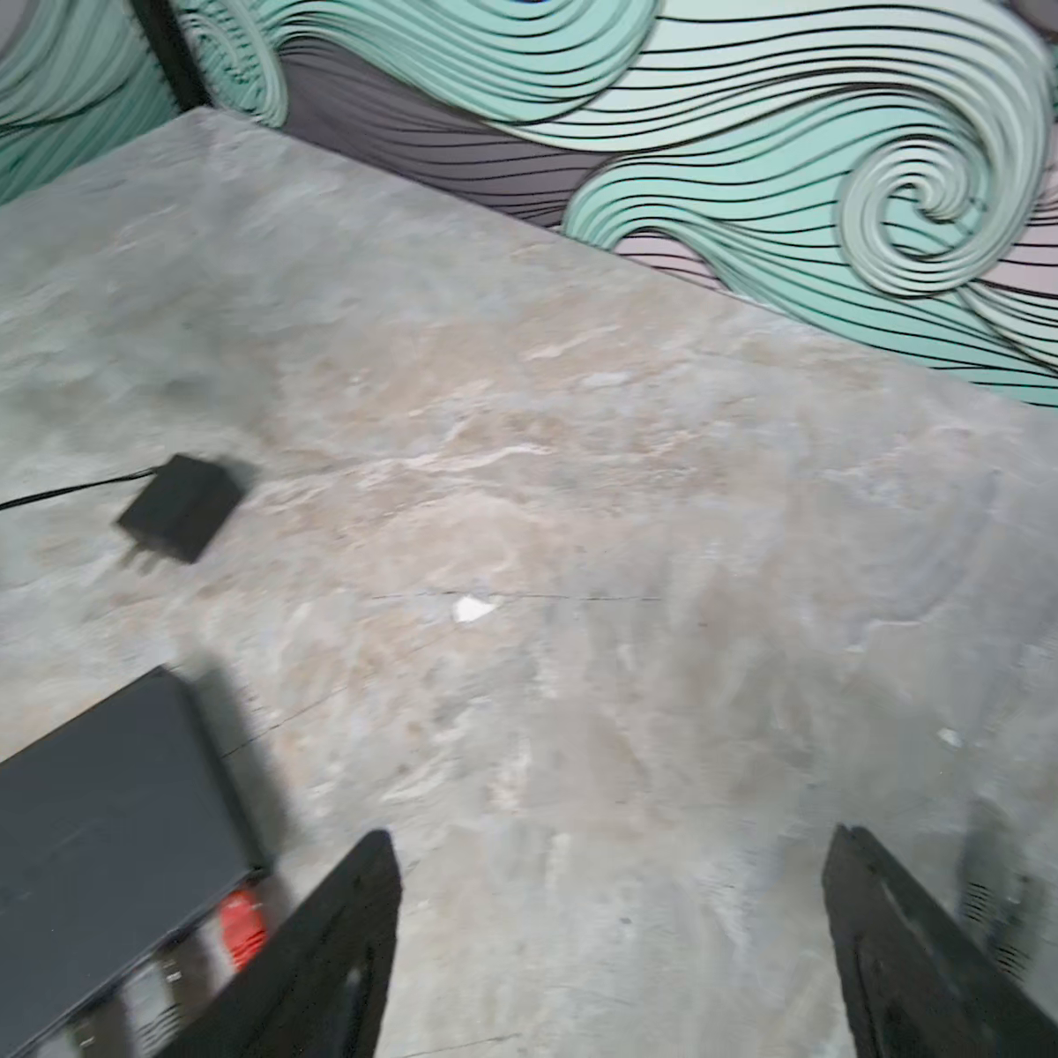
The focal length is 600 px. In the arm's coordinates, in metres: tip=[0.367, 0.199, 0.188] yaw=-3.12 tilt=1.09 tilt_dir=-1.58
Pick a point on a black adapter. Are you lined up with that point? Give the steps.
Black adapter: at (172, 519)
Going straight down, the gripper lands at: (585, 935)
Offset right in the picture ≈ -0.220 m
Offset up in the picture ≈ 0.173 m
Picture right, in the arm's axes = (cos(yaw), sin(yaw)) = (cos(-3.12), sin(-3.12)) = (-1.000, -0.022)
Picture up, in the arm's axes = (-sin(yaw), cos(yaw)) = (0.022, -1.000)
Move = offset right × picture right + offset up × picture up = -0.220 × (-1.000, -0.022) + 0.173 × (0.022, -1.000) = (0.224, -0.168) m
New position = tip + move = (0.367, 0.199) + (0.224, -0.168) = (0.591, 0.031) m
Distance to move = √(0.224² + (-0.168)²) = 0.280 m
Lined up (within 0.02 m)? 0.280 ≥ 0.02, so no
